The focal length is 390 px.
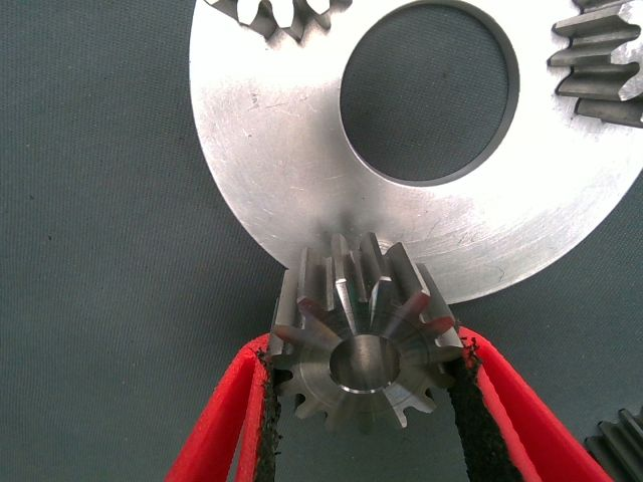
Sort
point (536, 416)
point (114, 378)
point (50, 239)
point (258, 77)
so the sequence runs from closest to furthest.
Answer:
point (536, 416)
point (258, 77)
point (50, 239)
point (114, 378)

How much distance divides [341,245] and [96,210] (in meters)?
0.090

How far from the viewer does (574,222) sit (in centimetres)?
12.1

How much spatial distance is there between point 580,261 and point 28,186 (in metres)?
0.192

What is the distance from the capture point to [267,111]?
111 millimetres

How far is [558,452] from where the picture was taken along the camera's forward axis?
0.200 ft

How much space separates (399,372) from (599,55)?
0.081 meters

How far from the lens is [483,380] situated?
75mm

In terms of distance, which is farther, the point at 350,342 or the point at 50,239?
the point at 50,239

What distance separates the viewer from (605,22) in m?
0.083

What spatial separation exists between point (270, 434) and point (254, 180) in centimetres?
7.2

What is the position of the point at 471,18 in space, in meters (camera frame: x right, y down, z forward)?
(0.040, -0.060, 0.105)

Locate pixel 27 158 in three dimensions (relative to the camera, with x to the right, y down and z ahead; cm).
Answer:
(-9.9, -2.5, 12.6)

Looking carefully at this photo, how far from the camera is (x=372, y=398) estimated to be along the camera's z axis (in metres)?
0.086

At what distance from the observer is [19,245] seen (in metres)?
0.137

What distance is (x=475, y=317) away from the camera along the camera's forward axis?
0.143m

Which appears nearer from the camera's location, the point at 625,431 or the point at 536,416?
the point at 536,416

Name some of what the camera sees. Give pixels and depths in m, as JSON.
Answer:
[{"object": "smaller gear", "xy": [362, 331], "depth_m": 0.080}, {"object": "plate", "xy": [271, 151], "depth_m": 0.115}]
